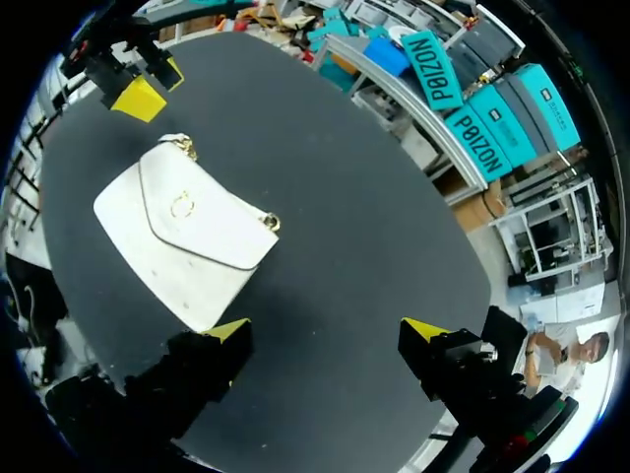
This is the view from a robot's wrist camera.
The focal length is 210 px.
Does the gap between the lens and pixel x=233, y=272 exceed 30 centimetres? (Y/N) Answer: N
Does the gap between the lens and the bag at x=187, y=230 exceed 30 centimetres? (Y/N) Answer: N
Does the gap between the lens and pixel x=340, y=122 exceed 80 centimetres? (Y/N) Answer: N
Does the gap between the lens and pixel x=400, y=280 exceed 26 centimetres? (Y/N) Answer: Y
Does the gap between the lens and pixel x=397, y=175 exceed 80 centimetres? (Y/N) Answer: N
Does the gap between the lens and pixel x=428, y=315 exceed 68 centimetres? (Y/N) Answer: N
